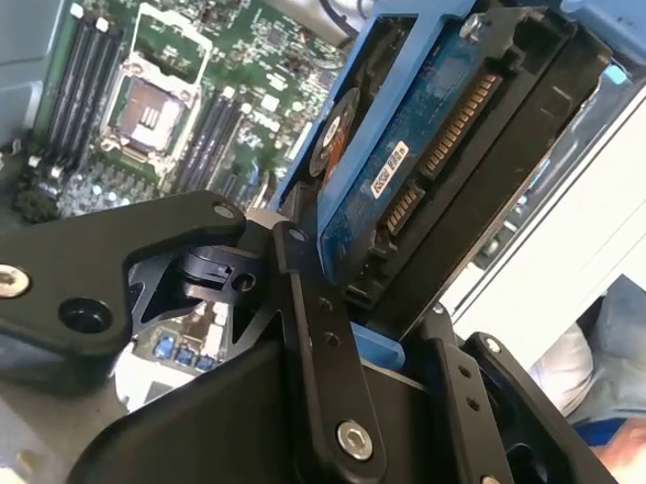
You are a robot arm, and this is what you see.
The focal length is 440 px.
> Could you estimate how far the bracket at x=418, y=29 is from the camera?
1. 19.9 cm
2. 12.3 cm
2. 12.3 cm
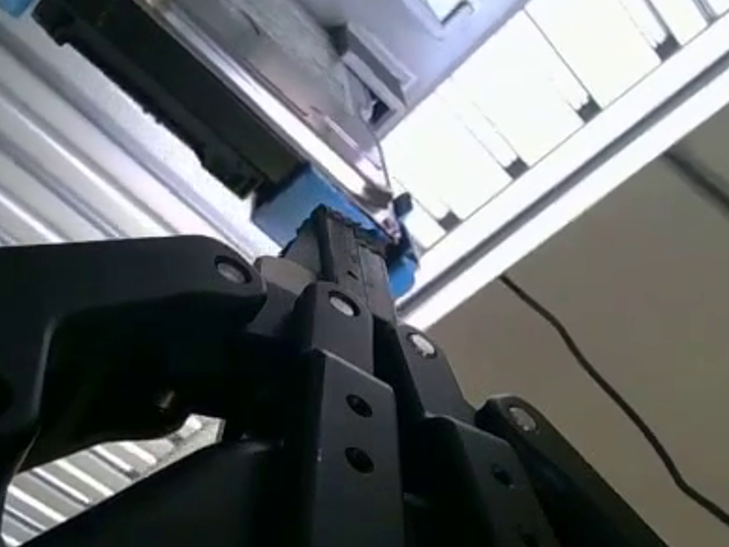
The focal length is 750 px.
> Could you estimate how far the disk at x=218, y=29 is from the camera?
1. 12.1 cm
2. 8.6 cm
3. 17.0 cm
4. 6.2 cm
3. 17.0 cm
